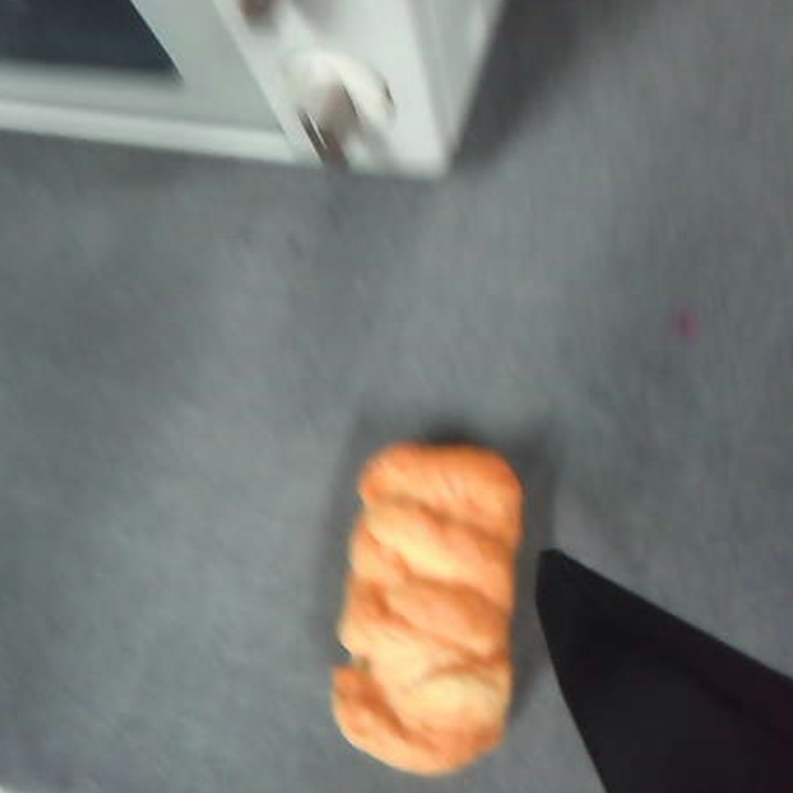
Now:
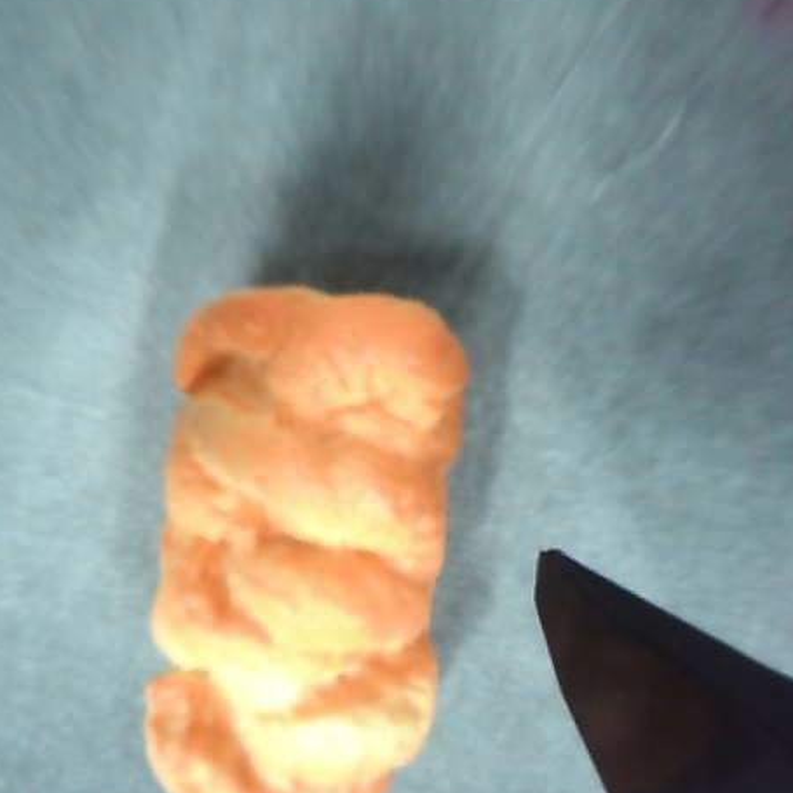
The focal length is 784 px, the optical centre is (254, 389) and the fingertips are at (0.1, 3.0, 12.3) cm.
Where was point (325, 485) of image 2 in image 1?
[443, 541]
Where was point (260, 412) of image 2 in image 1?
[406, 506]
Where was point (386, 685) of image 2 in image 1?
[479, 667]
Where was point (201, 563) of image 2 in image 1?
[371, 591]
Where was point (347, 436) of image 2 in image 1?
[455, 518]
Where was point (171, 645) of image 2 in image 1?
[352, 640]
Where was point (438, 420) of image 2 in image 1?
[505, 512]
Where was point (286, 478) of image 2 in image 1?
[422, 536]
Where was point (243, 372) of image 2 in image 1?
[398, 486]
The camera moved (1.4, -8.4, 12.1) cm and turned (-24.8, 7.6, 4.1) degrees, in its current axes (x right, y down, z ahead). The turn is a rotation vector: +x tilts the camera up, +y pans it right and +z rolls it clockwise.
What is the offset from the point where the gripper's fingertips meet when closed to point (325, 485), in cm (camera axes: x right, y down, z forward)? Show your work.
Same point in image 1: (443, 541)
Lens distortion: small
Corrected for the turn = (443, 541) rotated by (24.8, -7.6, -4.1) degrees = (334, 186)
Disparity in y = 186 - 485 = -299 px
Pixels from centre = 186 - 389 = -203 px
Depth = (focal length * move down - pixels from centre * move ahead) / disparity = (784 * (-8.4) - (-203) * 12.1) / (-299) = (-6585.6 - (-2456.3)) / (-299) = -4129.3 / (-299) = 13.8 cm
Right of the camera = (x - centre x) * depth / focal length = (325 - 254) * 13.8 / 784 = 1.2 cm
Down from the camera = (y - centre y) * depth / focal length = (485 - 389) * 13.8 / 784 = 1.7 cm
Offset = (right, down, depth) - fingertips = (1.2, 1.7, 13.8) - (0.1, 3.0, 12.3) = (1.1, -1.3, 1.5) cm
If I closed now, would that point be between the fingertips? no
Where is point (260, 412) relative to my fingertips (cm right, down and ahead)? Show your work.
Same point in image 1: (406, 506)
Lens distortion: small
Corrected for the turn = (406, 506) rotated by (24.8, -7.6, -4.1) degrees = (297, 152)
Disparity in y = 152 - 412 = -260 px
Pixels from centre = 152 - 389 = -237 px
Depth = (focal length * move down - pixels from centre * move ahead) / disparity = (784 * (-8.4) - (-237) * 12.1) / (-260) = (-6585.6 - (-2867.7)) / (-260) = -3717.9 / (-260) = 14.3 cm
Right of the camera = (x - centre x) * depth / focal length = (260 - 254) * 14.3 / 784 = 0.1 cm
Down from the camera = (y - centre y) * depth / focal length = (412 - 389) * 14.3 / 784 = 0.4 cm
Offset = (right, down, depth) - fingertips = (0.1, 0.4, 14.3) - (0.1, 3.0, 12.3) = (0.0, -2.6, 2.0) cm
If I closed now, would that point be between the fingertips? no
